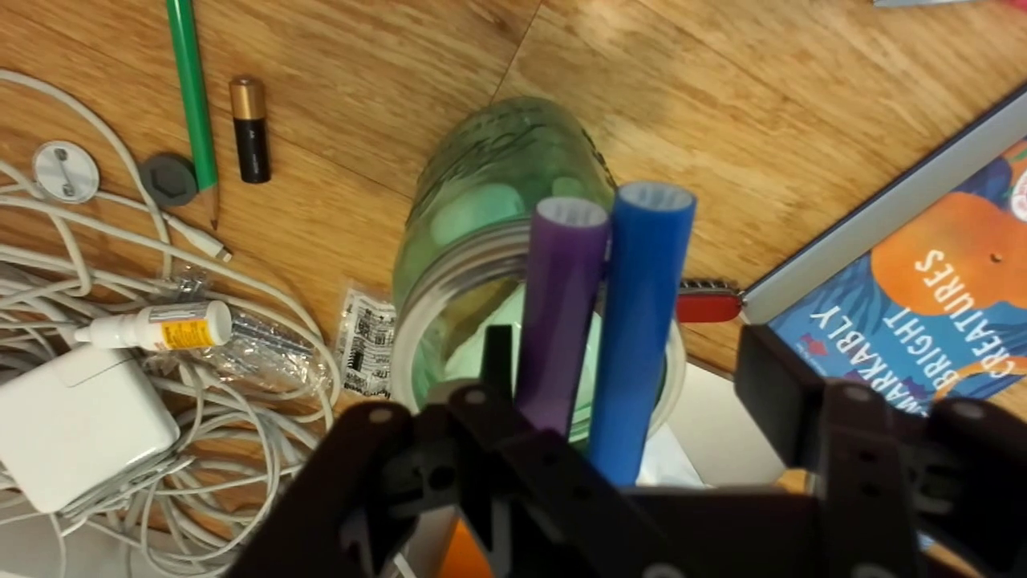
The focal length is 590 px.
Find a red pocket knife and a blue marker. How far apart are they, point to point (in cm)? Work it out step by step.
Red pocket knife: pixel (710, 305), depth ~ 33.9 cm
Blue marker: pixel (643, 305), depth ~ 13.4 cm
Offset across the image ~ 8.3 cm
Depth offset = 33.9 - 13.4 = 20.5 cm
Total distance = sqrt(offset across the image**2 + depth offset**2) = sqrt(8.3**2 + 20.5**2) = 22.1 cm
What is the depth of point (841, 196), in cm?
32.5
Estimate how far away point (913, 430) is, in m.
0.12
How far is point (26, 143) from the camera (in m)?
0.29
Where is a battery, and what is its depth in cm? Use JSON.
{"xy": [250, 132], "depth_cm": 28.2}
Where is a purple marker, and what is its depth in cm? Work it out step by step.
Position in the image: (560, 305)
Edges: (523, 309), (591, 321)
Size in pixels = sqrt((591 - 523)**2 + (321 - 309)**2) = 69 px
Physical size ~ 1.6 cm
Depth = focal length * physical size / size in pixels = 590 * 1.6 / 69 = 13.7 cm
